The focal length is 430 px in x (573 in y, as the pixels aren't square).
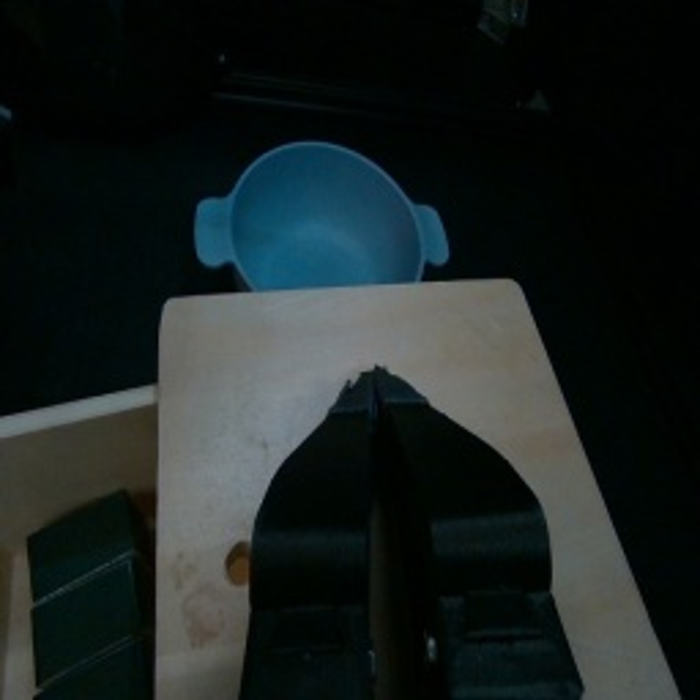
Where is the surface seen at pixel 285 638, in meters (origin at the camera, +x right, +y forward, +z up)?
(-0.011, 0.069, -0.035)

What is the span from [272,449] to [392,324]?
5.8cm

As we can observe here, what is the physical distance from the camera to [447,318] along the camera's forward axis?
0.167 meters

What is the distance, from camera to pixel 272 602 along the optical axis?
7.2 centimetres

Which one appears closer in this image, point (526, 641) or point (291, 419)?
point (526, 641)

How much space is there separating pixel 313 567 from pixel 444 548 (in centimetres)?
2.2

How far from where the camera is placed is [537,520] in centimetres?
7.3

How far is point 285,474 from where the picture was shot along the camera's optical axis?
8.7 centimetres

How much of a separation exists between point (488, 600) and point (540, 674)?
0.035ft

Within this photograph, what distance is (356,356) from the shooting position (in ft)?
0.494

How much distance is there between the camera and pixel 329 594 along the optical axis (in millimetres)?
72

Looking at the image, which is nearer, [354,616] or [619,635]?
[354,616]

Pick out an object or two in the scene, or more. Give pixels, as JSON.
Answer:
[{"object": "blue bowl", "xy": [318, 217]}]

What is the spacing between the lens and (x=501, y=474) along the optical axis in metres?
0.083

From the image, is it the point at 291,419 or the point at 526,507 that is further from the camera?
the point at 291,419

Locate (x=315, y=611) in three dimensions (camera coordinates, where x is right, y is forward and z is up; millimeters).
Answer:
(-6, 72, -33)

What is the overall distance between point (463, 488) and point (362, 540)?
21 millimetres

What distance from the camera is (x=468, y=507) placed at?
7.6cm
